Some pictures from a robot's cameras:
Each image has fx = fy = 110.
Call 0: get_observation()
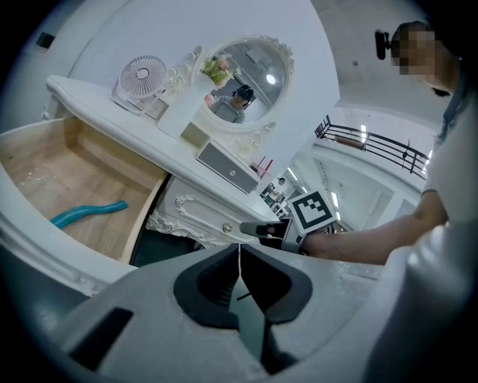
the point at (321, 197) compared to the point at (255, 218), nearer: The point at (321, 197).
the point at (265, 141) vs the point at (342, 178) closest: The point at (265, 141).
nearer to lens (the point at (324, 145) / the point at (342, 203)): The point at (324, 145).
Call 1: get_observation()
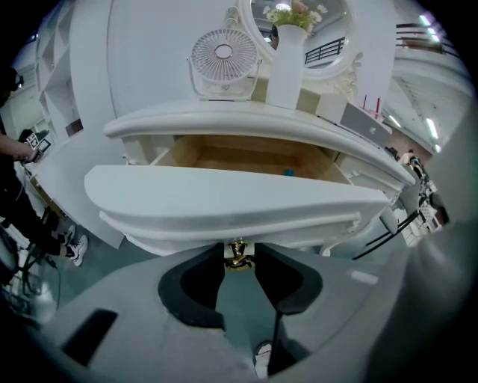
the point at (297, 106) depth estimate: 341 millimeters.
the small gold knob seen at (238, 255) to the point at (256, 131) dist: 144 millimeters.
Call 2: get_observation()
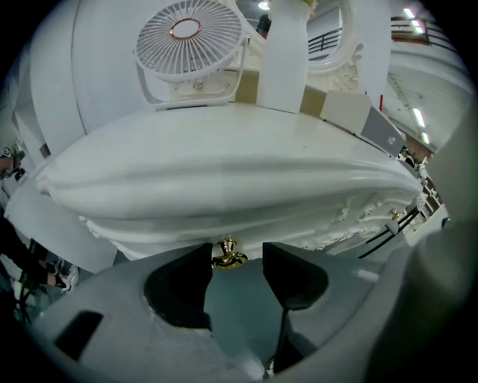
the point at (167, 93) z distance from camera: 200 millimeters.
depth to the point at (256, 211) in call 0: 363 millimeters.
